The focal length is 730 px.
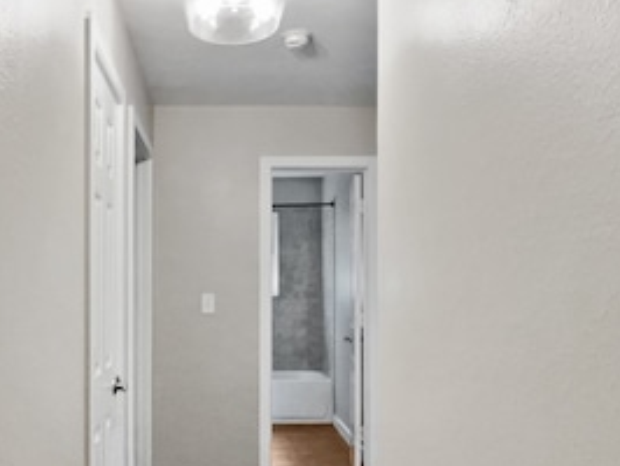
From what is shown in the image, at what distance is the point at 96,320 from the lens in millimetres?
2158

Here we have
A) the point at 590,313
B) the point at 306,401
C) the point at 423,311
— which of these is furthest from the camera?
the point at 306,401

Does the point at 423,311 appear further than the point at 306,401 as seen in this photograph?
No

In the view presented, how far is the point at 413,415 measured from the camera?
177cm

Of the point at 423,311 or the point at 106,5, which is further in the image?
the point at 106,5

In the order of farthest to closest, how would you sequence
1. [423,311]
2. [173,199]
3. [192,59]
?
[173,199] > [192,59] > [423,311]

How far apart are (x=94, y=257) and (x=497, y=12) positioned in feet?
4.26

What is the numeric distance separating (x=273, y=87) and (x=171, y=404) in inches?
72.7

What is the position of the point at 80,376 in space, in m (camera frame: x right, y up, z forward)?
(-0.62, -0.39, 1.86)

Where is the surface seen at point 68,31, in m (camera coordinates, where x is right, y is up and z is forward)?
(-0.61, 0.49, 1.83)

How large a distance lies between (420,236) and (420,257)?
49mm

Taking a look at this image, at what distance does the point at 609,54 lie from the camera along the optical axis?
0.97 metres

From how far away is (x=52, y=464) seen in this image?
1.54 metres

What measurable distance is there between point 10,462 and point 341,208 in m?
5.02

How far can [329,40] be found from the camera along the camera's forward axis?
319cm

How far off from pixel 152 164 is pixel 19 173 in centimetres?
271

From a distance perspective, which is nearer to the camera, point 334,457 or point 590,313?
point 590,313

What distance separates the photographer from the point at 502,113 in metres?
1.29

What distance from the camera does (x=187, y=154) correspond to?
417 cm

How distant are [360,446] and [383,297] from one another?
8.50 feet

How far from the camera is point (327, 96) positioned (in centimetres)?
408

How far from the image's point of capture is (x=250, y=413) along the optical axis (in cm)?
413

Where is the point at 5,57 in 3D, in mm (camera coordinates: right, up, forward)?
(-547, 310, 1300)
